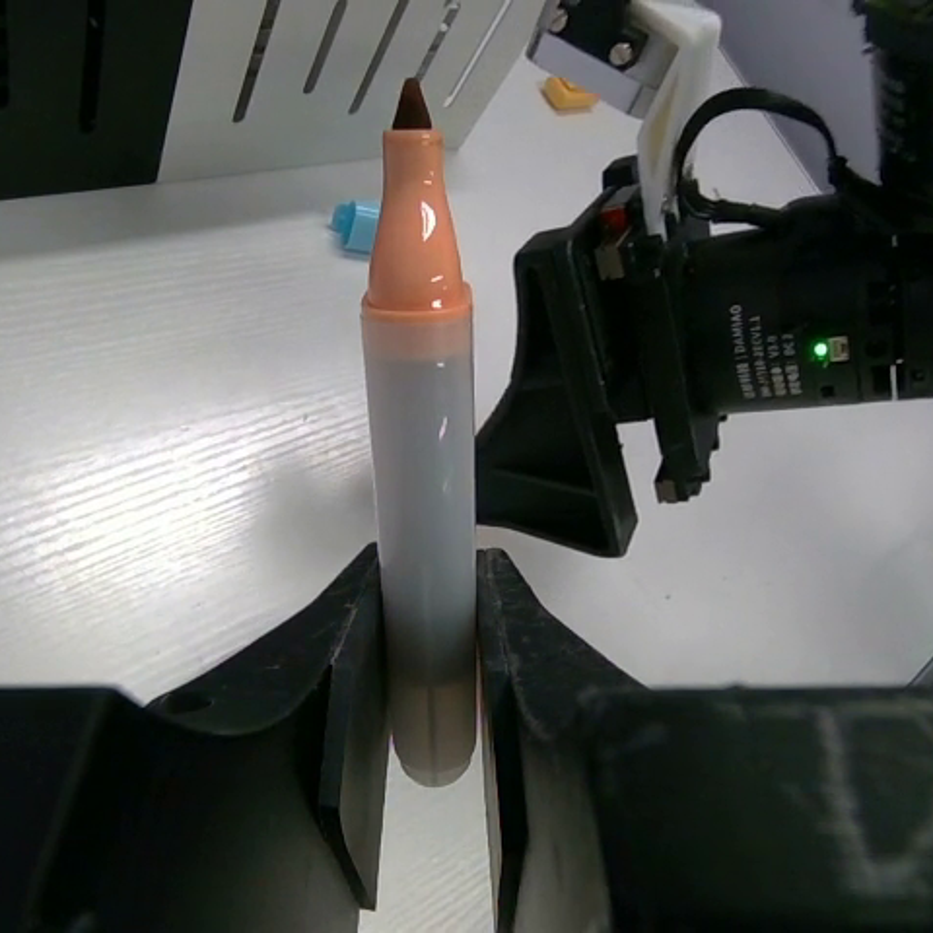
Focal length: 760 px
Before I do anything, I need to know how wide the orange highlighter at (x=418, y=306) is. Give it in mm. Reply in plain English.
The span of the orange highlighter at (x=418, y=306) from edge to edge is 13 mm.
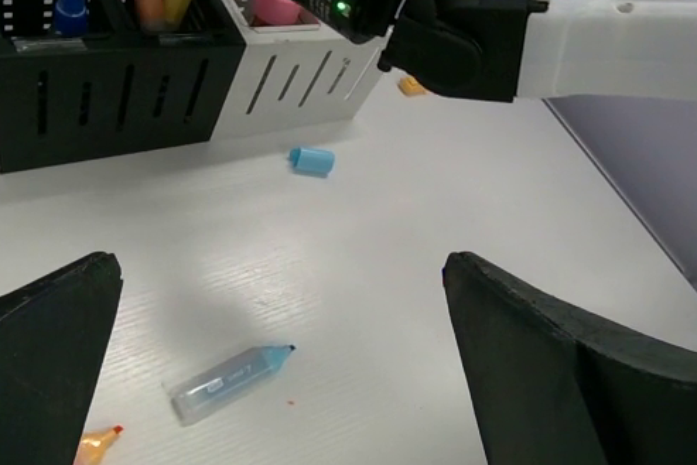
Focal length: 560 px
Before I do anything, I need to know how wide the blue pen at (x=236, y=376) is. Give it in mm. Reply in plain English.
The span of the blue pen at (x=236, y=376) from edge to edge is 27 mm.
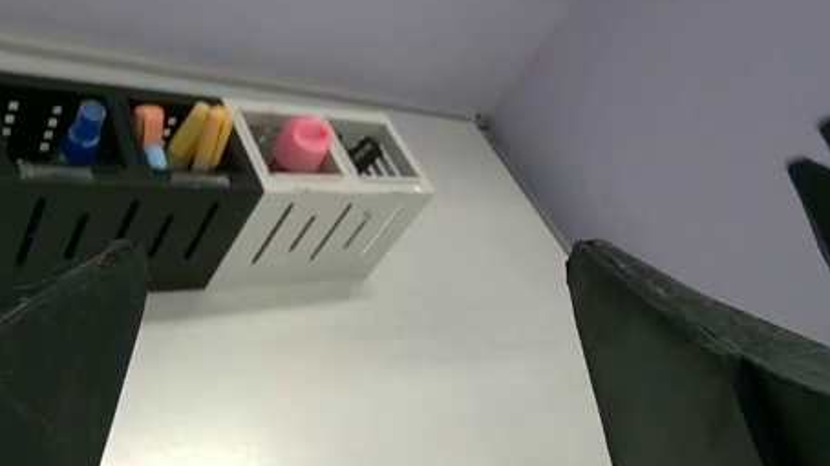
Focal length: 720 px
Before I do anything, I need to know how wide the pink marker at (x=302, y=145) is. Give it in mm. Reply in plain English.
The span of the pink marker at (x=302, y=145) from edge to edge is 44 mm.
